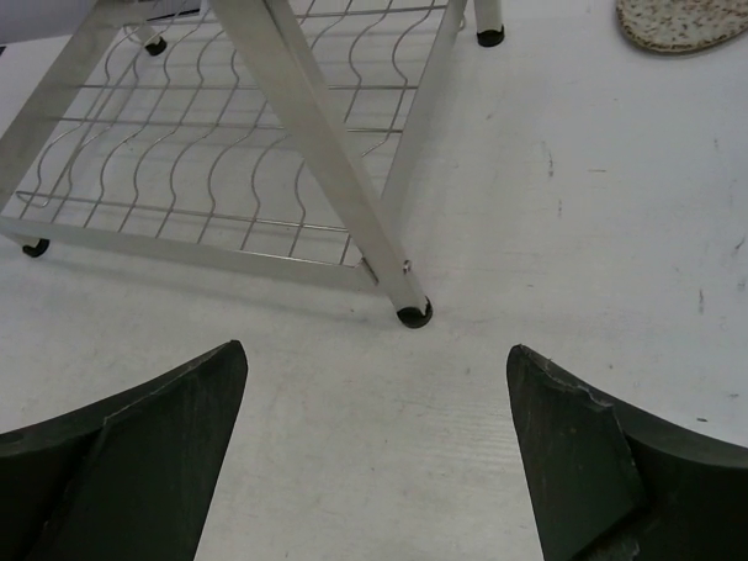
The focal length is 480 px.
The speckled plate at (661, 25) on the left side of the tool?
no
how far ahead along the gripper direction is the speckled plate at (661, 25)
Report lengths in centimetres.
31 cm or so.
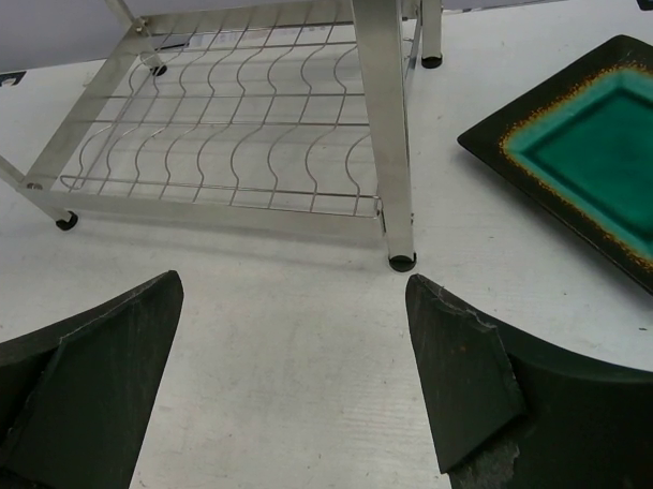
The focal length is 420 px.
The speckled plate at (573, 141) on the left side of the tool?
no
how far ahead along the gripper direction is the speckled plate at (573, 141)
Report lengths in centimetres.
22 cm or so.
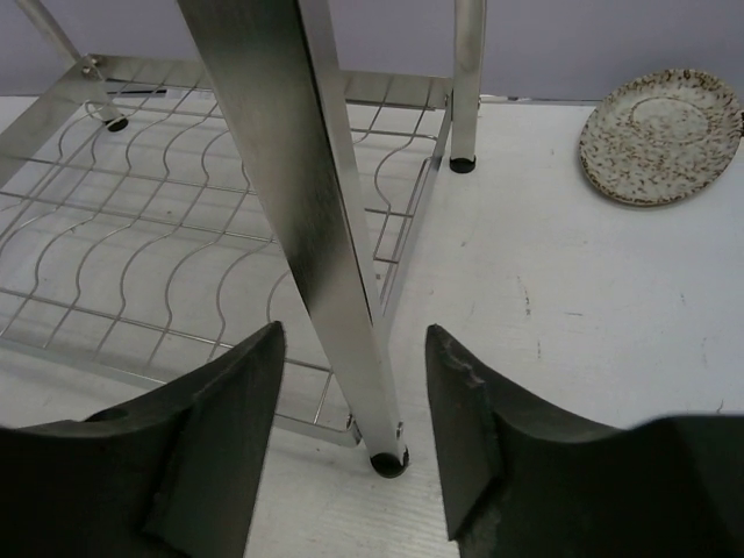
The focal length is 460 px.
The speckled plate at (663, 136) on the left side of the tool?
no
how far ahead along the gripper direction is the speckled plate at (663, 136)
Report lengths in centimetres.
27 cm or so.
